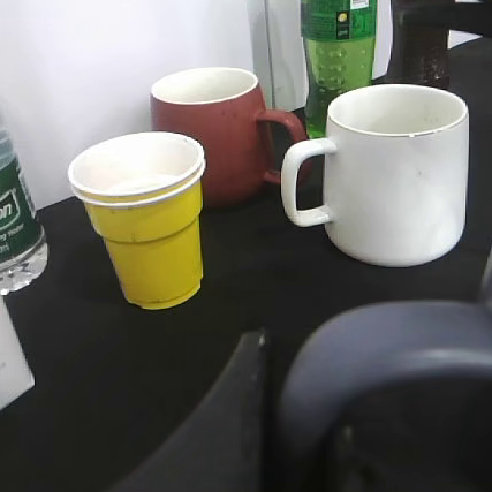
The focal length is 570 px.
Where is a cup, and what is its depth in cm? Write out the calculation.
Location: (394, 146)
Endpoints: (281, 175), (467, 175)
Apparent size = 467 - 281 = 186 px
Actual size ≈ 10.8 cm
Depth = focal length * actual size / apparent size = 570 * 10.8 / 186 = 33.1 cm
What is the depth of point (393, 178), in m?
0.313
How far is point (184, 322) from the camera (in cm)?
30.6
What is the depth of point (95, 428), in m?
0.252
